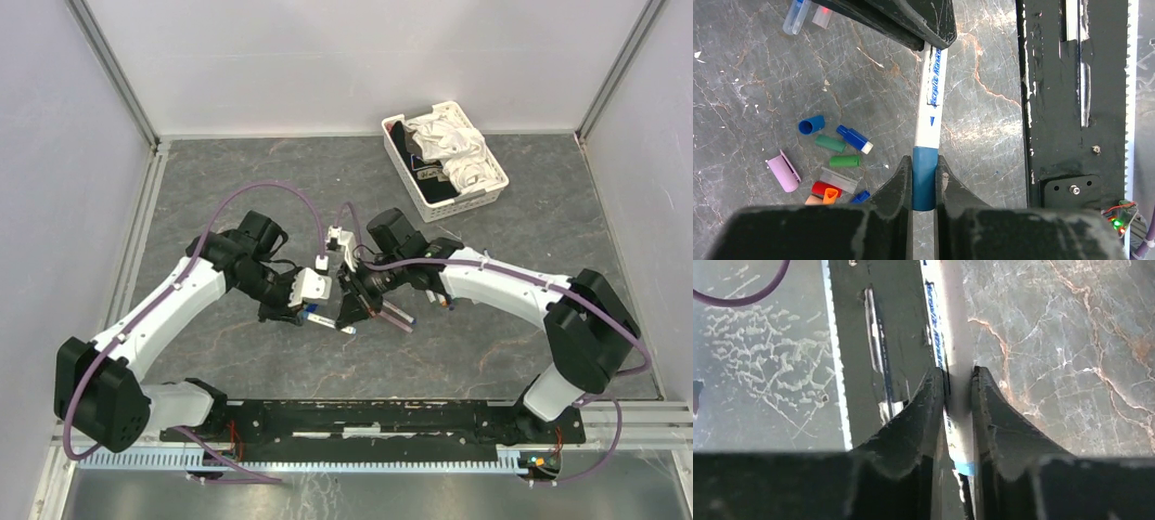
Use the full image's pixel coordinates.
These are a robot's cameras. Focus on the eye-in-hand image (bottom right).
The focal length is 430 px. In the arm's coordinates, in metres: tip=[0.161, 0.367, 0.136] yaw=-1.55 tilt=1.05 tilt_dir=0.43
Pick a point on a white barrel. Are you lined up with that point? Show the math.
White barrel: at (940, 316)
Spot straight below the gripper: (1085, 361)
Offset right in the image ≈ 0.000 m
Offset up in the image ≈ 0.020 m
Image right, in the arm's axes = (cos(yaw), sin(yaw)) = (cos(-1.55), sin(-1.55)) = (0.021, -1.000)
Image up, in the arm's axes = (-sin(yaw), cos(yaw)) = (1.000, 0.021)
Move = offset right × image right + offset up × image up = 0.000 × (0.021, -1.000) + 0.020 × (1.000, 0.021) = (0.020, 0.000) m
Goal = tip + move = (0.161, 0.367) + (0.020, 0.000) = (0.181, 0.367) m
Distance to move = √(0.020² + 0.000²) = 0.02000 m
Lined up (within 0.02 m)? 0.02000 ≥ 0.02, so no
